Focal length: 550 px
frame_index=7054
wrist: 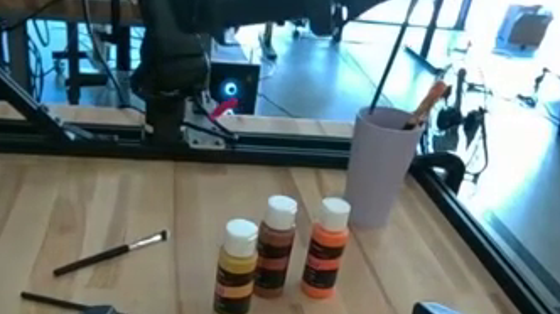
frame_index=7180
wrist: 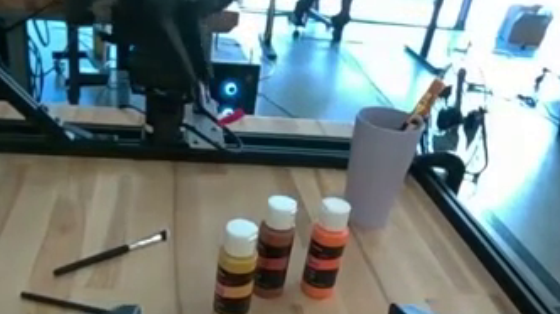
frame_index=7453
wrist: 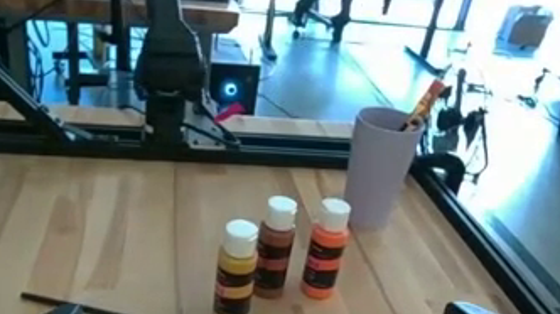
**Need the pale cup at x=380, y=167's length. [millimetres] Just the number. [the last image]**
149

